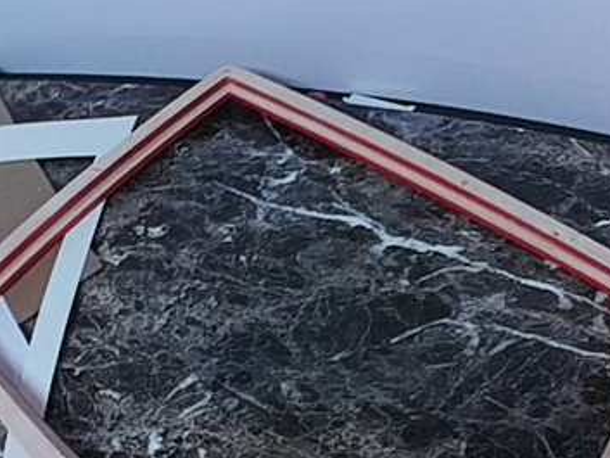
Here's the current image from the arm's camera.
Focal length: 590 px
Query: In the actual world, the point at 455,286 is how far from the point at 38,82 (centimetres)? Reply in plain English.
Result: The estimated distance from the point at 38,82 to the point at 455,286 is 48.1 cm.
Query: How far is the point at 572,315 from where the picture was taken (centimetres)? Reply in plain English.
Result: The camera sees the point at 572,315 at a depth of 36.3 cm.
Query: camera to the point at 38,82 distance pls
Give it in centimetres. Reply in plain English.
Result: The depth of the point at 38,82 is 58.7 cm.
Query: Of the point at 31,92 and the point at 538,453, which sits deeper in the scene? Reply in plain English.
Result: Between the point at 31,92 and the point at 538,453, the object deeper in the scene is the point at 31,92.
